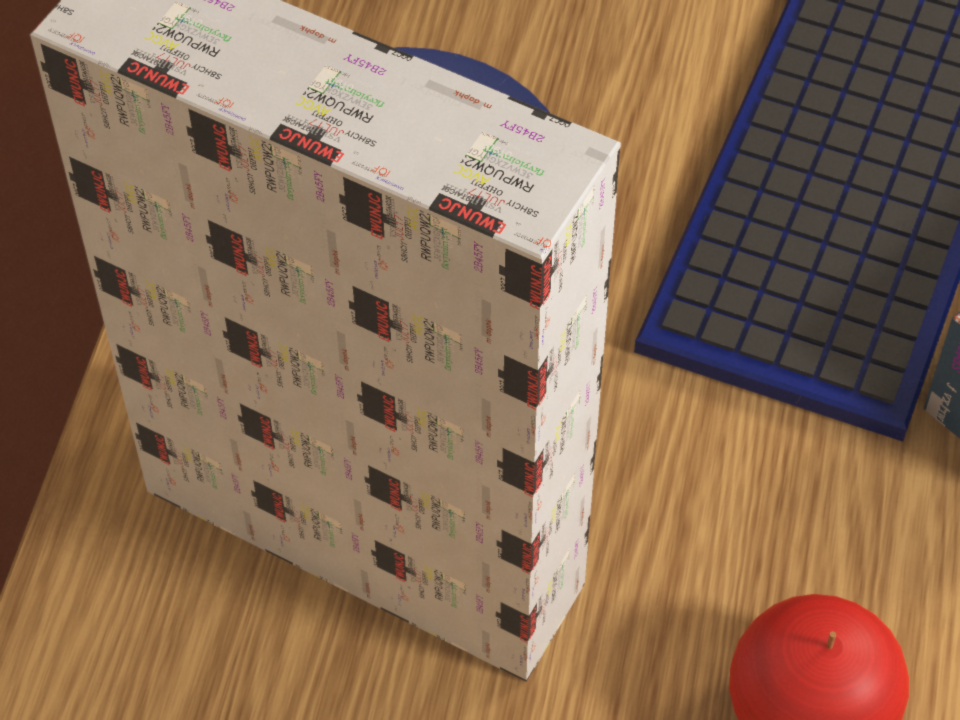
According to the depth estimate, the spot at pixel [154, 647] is 0.92 m from the camera.
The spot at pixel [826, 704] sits 0.83 m from the camera.
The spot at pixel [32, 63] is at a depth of 2.26 m.
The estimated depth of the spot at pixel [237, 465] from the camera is 0.89 m.
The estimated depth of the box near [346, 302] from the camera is 0.74 m.
